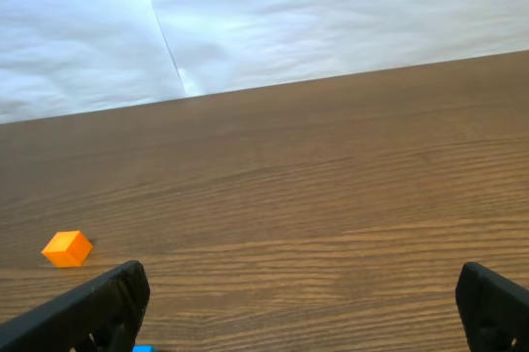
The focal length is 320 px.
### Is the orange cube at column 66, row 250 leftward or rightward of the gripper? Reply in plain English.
Relative to the end effector, the orange cube at column 66, row 250 falls on the left.

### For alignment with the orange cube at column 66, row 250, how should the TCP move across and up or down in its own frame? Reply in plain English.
In the gripper's frame, pointing the fingers straight at the orange cube at column 66, row 250 calls for a shift of 0.236 m to the left and 0.138 m down.

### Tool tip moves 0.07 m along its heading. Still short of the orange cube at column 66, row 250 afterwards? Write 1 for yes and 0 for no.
1

